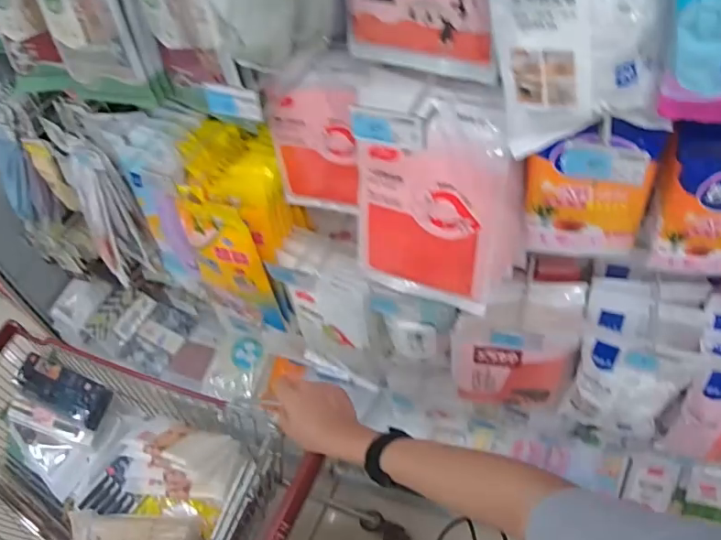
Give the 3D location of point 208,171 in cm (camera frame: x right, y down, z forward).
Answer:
(-28.4, -17.5, 101.1)

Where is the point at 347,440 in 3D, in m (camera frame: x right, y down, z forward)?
(-0.018, 0.213, 0.675)

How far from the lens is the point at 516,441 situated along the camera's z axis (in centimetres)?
137.6

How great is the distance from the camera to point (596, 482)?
125.5 centimetres

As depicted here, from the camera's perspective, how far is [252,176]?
0.991 meters

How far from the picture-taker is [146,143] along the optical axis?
108.1 centimetres

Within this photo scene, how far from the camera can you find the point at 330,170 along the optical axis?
1.144m

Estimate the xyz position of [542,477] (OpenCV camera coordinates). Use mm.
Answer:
(168, 208, 500)

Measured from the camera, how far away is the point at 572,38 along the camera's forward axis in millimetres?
483

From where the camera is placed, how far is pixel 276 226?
1.054 meters

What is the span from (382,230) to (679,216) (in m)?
0.549

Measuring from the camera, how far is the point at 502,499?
1.698ft

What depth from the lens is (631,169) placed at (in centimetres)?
47.8
